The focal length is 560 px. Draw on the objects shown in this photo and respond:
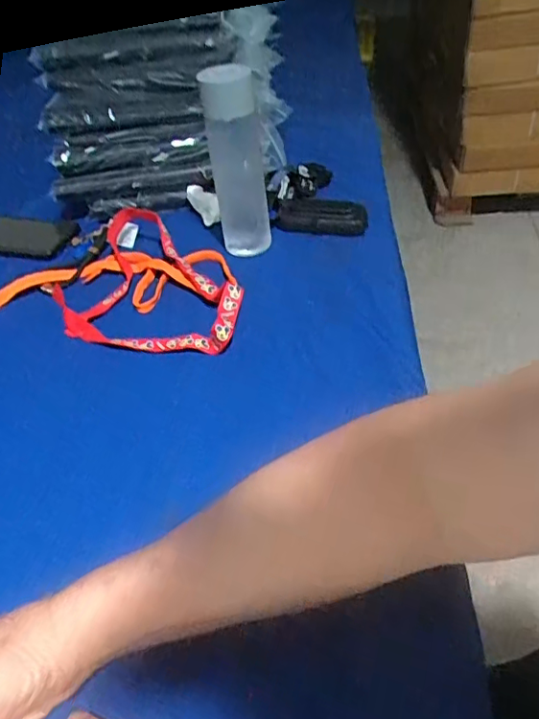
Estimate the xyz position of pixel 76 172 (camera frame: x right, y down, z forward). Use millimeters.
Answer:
(-254, -247, 733)

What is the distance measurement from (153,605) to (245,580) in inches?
1.99

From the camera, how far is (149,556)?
305mm

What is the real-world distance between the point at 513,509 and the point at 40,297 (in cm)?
55.0

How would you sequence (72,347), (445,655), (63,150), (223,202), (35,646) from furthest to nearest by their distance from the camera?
1. (63,150)
2. (223,202)
3. (72,347)
4. (445,655)
5. (35,646)

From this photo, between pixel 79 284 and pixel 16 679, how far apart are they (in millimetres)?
474

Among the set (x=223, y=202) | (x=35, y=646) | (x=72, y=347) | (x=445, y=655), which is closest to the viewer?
(x=35, y=646)

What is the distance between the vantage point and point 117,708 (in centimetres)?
32.7

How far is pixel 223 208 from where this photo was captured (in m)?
0.653

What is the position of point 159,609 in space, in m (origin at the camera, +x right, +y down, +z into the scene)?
(-0.060, 0.135, 0.302)

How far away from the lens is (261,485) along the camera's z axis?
30.1 centimetres

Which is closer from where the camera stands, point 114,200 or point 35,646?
point 35,646

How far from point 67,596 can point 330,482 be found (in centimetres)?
15.5

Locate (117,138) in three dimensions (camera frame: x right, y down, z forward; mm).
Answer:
(-201, -293, 737)

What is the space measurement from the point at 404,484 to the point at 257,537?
0.084 m

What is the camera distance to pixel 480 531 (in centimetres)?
28.8

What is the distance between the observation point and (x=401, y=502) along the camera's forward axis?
0.285 m

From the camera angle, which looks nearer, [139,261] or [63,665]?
[63,665]

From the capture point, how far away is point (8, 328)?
2.010 feet

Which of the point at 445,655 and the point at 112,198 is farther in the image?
the point at 112,198

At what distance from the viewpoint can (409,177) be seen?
6.581ft

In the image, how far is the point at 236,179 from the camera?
618 mm

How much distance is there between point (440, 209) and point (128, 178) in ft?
5.882
